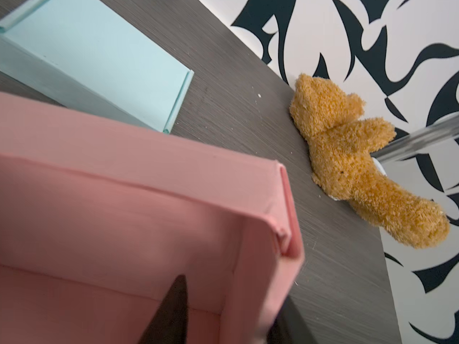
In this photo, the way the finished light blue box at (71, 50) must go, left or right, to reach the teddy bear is right.
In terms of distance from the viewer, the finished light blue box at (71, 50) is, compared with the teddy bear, closer.
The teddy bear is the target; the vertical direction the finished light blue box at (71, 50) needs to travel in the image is down.
